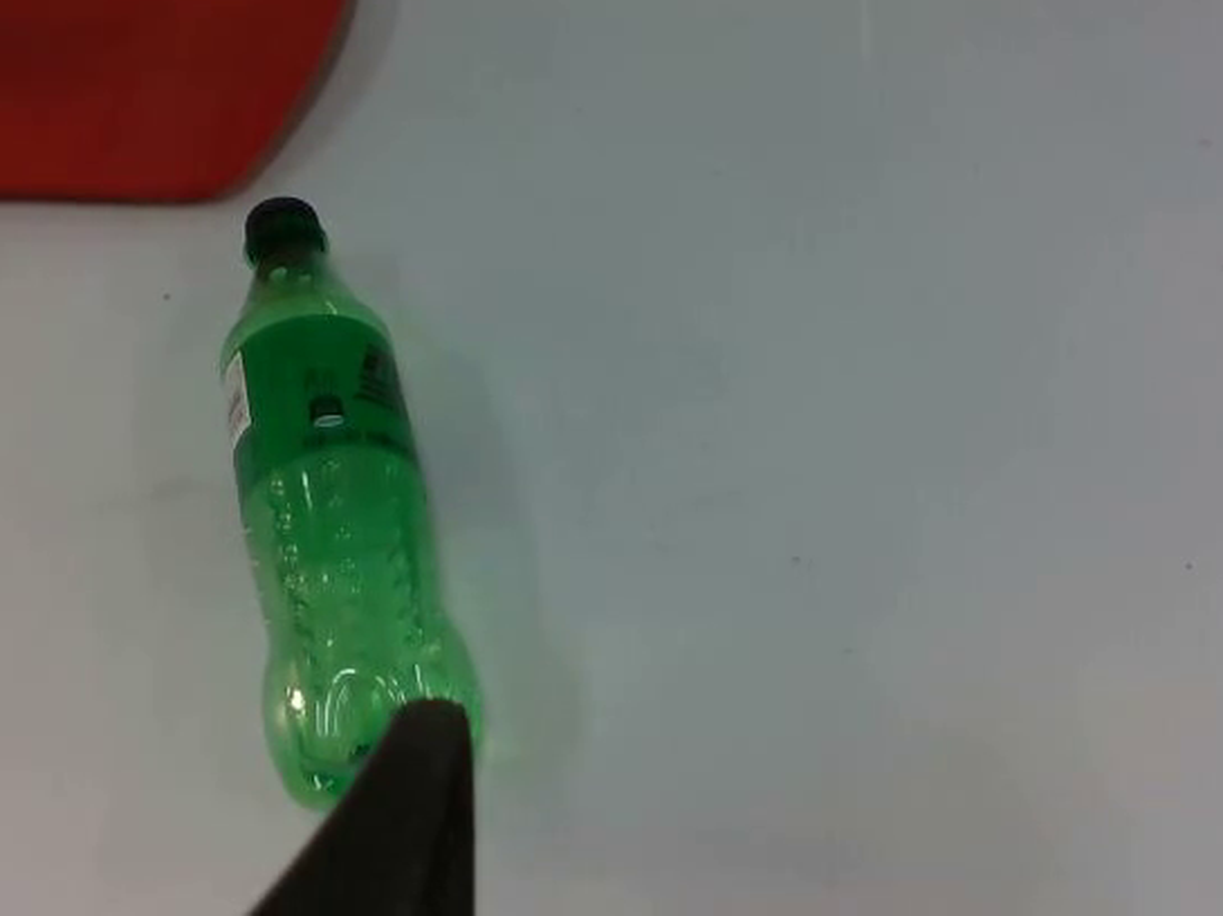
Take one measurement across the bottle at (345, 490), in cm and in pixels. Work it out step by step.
Physical span ≈ 5.6 cm
Endpoints: (242, 516), (419, 472)
Span in pixels = √((419 - 242)² + (516 - 472)²) = 182 px
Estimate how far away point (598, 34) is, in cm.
65.8
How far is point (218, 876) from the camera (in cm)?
40.3
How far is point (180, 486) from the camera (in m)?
0.496
